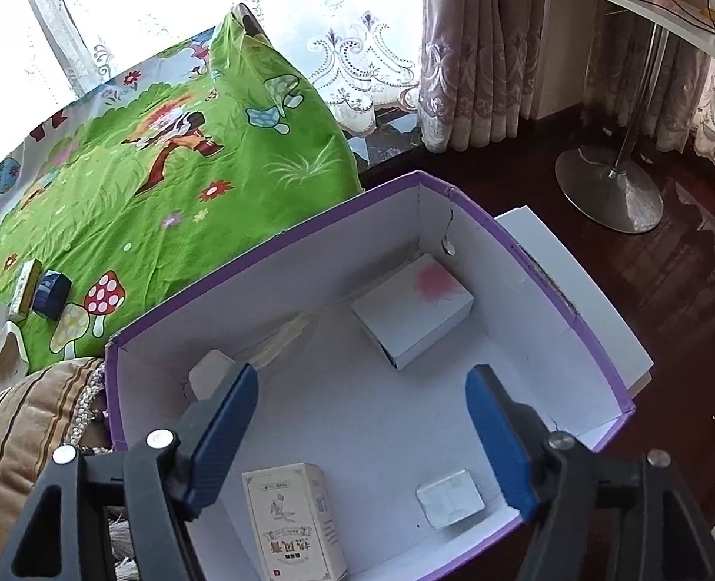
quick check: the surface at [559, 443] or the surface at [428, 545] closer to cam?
The surface at [559, 443].

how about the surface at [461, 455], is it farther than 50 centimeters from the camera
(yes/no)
No.

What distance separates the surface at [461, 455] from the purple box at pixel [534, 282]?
15.1 centimeters.

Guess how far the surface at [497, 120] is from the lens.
96.8 centimeters.

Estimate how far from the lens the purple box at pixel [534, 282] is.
22.3 centimeters.

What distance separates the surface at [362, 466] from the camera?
27.2 centimeters.

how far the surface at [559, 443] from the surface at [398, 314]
23.5 centimeters.

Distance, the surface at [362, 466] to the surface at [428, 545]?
8.7 centimeters.

